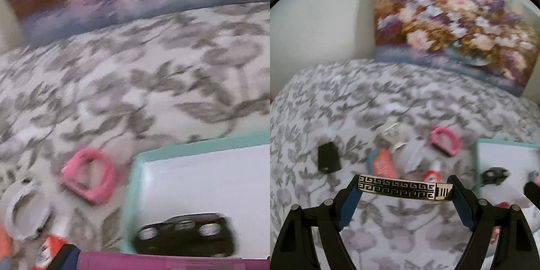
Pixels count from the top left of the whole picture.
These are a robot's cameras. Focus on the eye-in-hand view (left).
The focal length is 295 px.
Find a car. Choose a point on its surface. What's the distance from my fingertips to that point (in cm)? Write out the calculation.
Where the fingertips would meet: pixel (176, 248), depth ≈ 12.9 cm
Car: pixel (186, 235), depth ≈ 19.6 cm
Forward = object depth - fingertip depth = 19.6 - 12.9 = 6.7 cm
Right of the fingertips ≈ 0.7 cm
Down from the fingertips ≈ 1.0 cm
Straight-line distance = √(forward² + right² + down²) = √(6.7² + 0.7² + 1.0²) = 6.8 cm
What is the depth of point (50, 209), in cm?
27.9
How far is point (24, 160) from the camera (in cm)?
33.0
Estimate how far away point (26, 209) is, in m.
0.28
